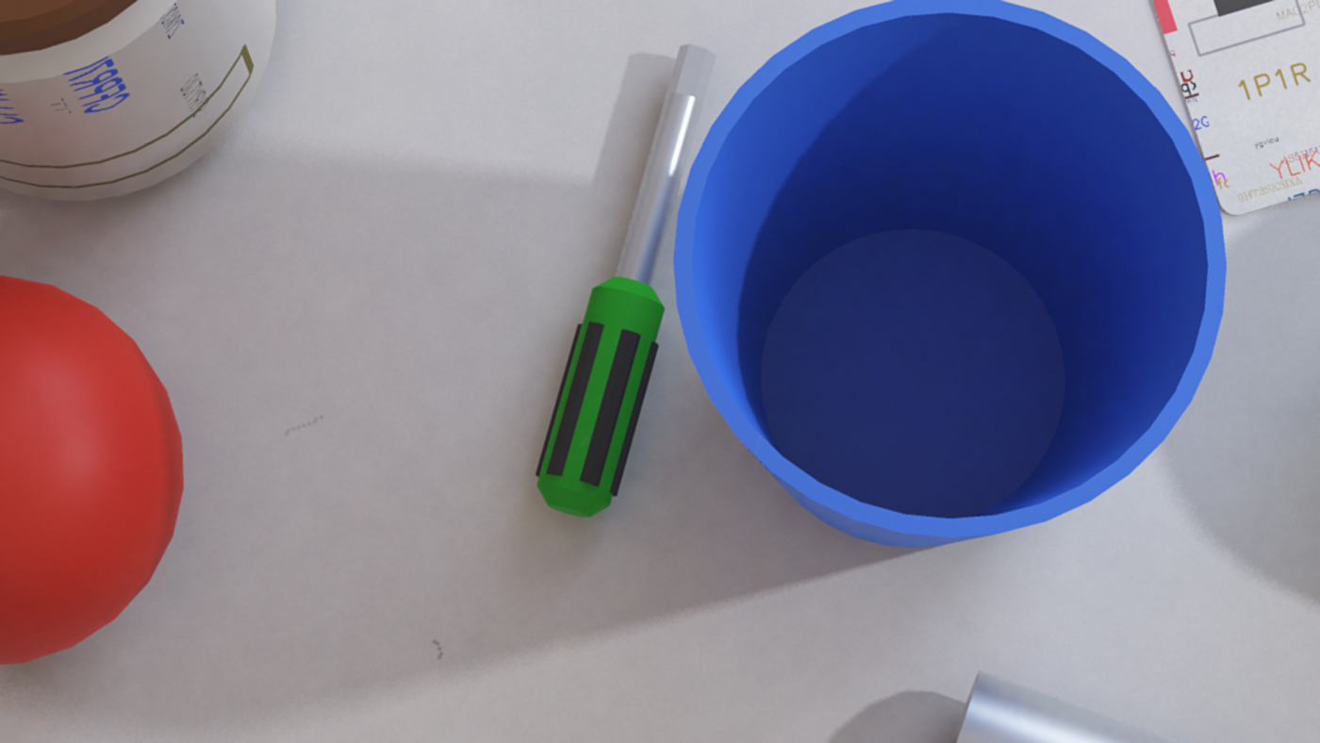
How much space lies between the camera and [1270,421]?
809 millimetres

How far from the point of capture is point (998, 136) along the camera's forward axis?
2.485 feet

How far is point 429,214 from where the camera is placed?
81.6 cm

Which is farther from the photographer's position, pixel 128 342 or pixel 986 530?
pixel 128 342

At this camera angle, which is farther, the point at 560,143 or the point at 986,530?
the point at 560,143

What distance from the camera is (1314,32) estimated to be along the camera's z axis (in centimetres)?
82.1

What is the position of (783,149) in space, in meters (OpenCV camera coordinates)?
(0.021, -0.038, 0.740)

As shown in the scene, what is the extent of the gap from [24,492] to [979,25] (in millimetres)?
182

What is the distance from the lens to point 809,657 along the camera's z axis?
2.630ft

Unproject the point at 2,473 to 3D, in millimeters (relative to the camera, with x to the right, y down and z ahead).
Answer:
(-113, 18, 744)

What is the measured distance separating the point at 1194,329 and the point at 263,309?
0.638ft

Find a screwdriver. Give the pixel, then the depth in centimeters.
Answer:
[621,321], 79.8 centimeters

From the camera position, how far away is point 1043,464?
79.6 cm

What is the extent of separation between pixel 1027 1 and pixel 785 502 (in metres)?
0.106

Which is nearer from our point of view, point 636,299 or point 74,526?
point 74,526

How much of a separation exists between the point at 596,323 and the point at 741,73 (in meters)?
0.059

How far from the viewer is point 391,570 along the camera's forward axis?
80.4 cm

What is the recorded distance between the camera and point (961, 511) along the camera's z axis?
31.58 inches
